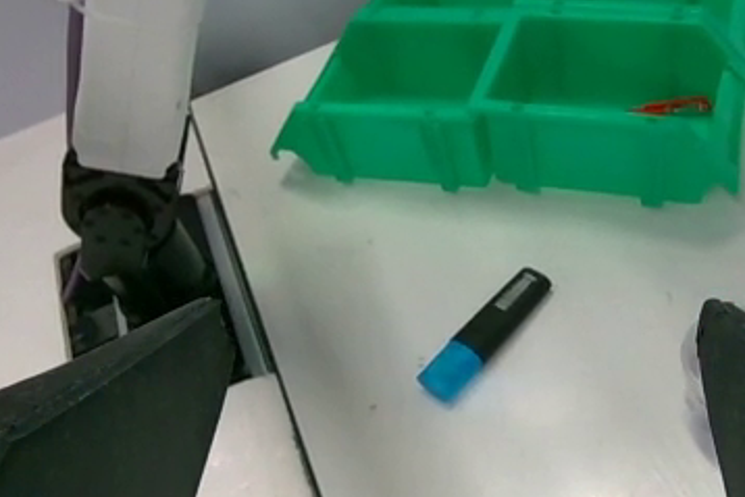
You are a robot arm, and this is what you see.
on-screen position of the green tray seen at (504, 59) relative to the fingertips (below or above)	above
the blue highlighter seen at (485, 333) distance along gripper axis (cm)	18
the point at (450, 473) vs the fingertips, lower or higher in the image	lower
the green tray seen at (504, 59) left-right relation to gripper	right
